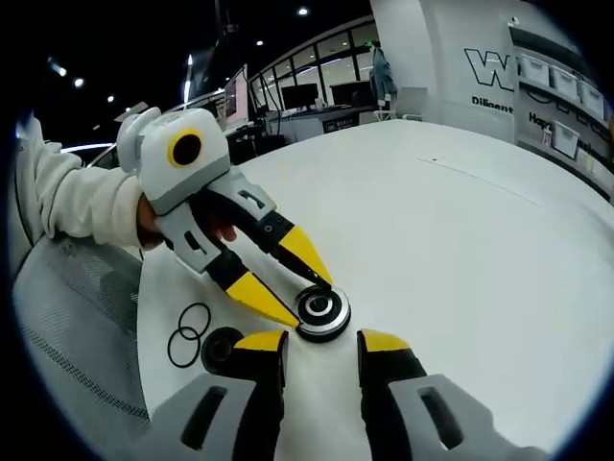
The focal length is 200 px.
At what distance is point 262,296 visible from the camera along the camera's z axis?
0.12 metres

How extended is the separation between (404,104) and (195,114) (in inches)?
93.17

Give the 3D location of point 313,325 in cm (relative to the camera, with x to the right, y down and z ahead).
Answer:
(-0.2, 6.0, 12.7)

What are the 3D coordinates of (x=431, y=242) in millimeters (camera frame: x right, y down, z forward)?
(120, 7, 188)

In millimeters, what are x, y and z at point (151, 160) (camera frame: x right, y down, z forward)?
(-103, -47, 88)

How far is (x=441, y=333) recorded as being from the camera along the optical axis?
11.4 centimetres

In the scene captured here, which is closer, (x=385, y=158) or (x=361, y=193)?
(x=361, y=193)

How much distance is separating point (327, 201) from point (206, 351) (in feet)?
0.80

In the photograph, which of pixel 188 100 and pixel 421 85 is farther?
pixel 188 100

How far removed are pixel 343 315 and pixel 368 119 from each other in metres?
2.47

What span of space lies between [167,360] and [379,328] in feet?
0.63

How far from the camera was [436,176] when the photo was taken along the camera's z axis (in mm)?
306

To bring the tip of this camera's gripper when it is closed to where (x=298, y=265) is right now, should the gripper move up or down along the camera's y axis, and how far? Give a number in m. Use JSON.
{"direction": "up", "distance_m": 0.041}

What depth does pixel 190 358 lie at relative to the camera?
0.420 ft

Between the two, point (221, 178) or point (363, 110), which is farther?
point (363, 110)

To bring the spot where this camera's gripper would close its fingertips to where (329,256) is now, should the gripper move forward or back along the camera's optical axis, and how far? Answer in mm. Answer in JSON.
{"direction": "forward", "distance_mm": 76}

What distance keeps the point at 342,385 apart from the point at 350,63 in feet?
13.35

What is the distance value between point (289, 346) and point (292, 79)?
521.7 cm

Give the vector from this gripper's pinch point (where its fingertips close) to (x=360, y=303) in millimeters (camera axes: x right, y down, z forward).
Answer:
(31, -8, 27)

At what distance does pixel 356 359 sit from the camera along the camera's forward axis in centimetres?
11.7

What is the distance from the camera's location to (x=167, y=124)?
0.292 ft

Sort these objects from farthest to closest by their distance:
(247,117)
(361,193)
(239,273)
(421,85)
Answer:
(421,85) > (247,117) > (361,193) > (239,273)

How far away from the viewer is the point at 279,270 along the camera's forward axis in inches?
7.85

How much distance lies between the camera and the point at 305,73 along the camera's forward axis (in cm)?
339.8

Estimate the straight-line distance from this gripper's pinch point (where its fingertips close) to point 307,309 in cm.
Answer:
1.7

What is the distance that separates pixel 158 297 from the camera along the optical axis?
0.19 meters

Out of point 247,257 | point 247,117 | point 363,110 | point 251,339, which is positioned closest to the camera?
point 251,339
